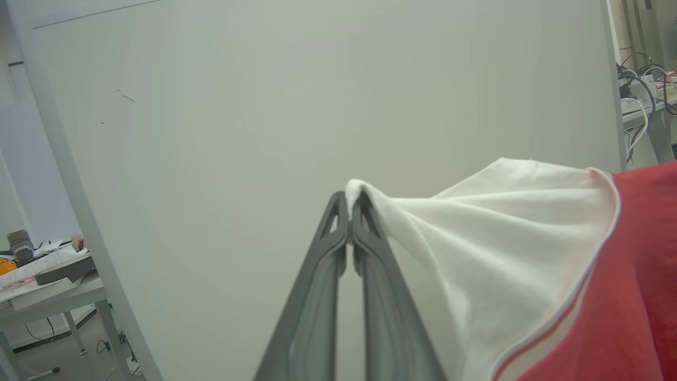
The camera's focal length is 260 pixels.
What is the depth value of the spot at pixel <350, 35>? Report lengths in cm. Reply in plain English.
The spot at pixel <350, 35> sits 43.3 cm from the camera.

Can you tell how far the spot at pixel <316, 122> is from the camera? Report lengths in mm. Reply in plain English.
In camera coordinates, the spot at pixel <316, 122> has a depth of 448 mm.

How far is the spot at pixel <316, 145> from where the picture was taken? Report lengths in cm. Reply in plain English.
The spot at pixel <316, 145> sits 45.5 cm from the camera.

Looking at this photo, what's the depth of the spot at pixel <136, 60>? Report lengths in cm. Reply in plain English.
The distance from the camera to the spot at pixel <136, 60> is 38.9 cm.

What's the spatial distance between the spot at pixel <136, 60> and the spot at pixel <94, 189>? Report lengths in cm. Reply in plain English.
The estimated distance from the spot at pixel <94, 189> to the spot at pixel <136, 60> is 22.1 cm.

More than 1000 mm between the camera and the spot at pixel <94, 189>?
No.

